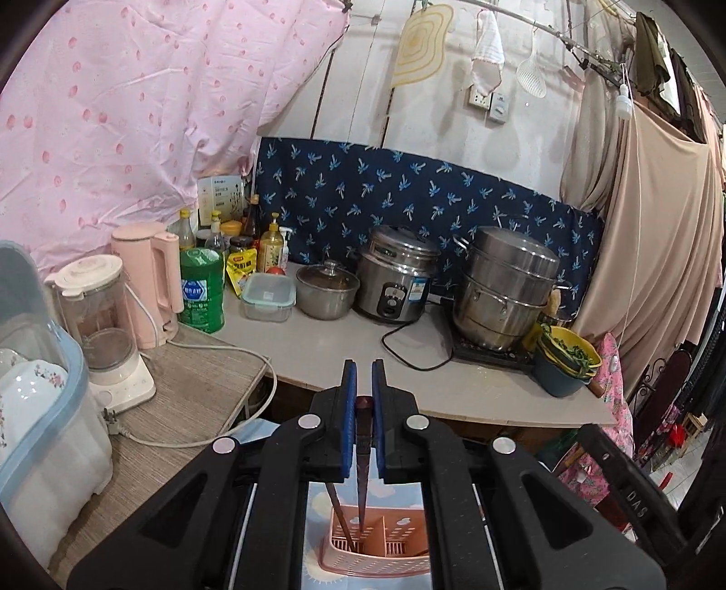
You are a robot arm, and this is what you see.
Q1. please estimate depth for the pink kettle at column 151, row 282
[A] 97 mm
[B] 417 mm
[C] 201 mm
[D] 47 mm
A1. [B] 417 mm

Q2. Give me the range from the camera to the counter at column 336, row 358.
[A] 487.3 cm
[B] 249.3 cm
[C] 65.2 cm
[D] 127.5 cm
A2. [C] 65.2 cm

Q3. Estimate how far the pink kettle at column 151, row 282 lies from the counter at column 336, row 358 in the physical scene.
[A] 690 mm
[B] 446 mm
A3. [B] 446 mm

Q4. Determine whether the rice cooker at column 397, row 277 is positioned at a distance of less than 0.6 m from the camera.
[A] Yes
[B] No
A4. [B] No

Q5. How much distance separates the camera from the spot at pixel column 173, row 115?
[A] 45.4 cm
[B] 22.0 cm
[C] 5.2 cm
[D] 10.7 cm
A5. [A] 45.4 cm

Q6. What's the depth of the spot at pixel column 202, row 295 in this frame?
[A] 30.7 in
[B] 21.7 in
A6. [B] 21.7 in

